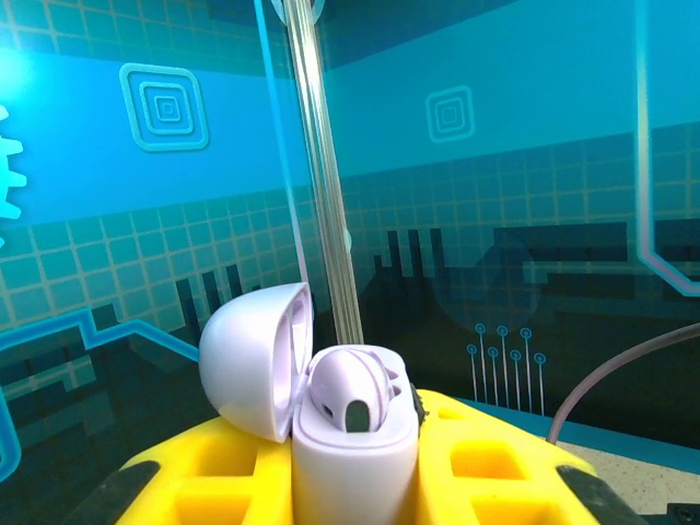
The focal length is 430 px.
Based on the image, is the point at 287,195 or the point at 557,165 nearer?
the point at 557,165

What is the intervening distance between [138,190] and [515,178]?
523mm

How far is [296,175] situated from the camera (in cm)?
78.3

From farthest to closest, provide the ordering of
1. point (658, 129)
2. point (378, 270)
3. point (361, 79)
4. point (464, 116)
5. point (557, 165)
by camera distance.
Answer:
1. point (378, 270)
2. point (361, 79)
3. point (464, 116)
4. point (557, 165)
5. point (658, 129)

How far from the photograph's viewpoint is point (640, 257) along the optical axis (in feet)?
1.759

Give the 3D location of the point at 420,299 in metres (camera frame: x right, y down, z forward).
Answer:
(0.126, 0.066, 0.762)

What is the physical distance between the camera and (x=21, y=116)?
46.7cm

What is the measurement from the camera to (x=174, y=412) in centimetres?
60.0

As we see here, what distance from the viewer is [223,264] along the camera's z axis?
66.5 centimetres

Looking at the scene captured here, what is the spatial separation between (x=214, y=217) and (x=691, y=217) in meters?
0.629

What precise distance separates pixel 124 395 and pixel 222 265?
0.737 ft

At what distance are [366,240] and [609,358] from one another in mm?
432

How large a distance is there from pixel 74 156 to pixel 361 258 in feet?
1.604

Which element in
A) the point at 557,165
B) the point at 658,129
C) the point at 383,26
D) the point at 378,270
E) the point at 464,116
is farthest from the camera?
the point at 378,270

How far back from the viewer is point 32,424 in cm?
47.1

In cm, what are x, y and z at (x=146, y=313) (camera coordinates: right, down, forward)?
(-27.5, 6.9, 57.1)

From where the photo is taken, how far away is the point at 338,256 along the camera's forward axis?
82.5 centimetres

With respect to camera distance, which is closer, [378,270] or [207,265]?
[207,265]

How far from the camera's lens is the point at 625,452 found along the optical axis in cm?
55.6

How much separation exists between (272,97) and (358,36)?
178 millimetres

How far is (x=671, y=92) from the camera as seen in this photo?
0.479 metres

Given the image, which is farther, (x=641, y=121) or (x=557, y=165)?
(x=557, y=165)

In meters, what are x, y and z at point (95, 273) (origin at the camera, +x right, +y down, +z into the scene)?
(-0.316, 0.015, 0.525)
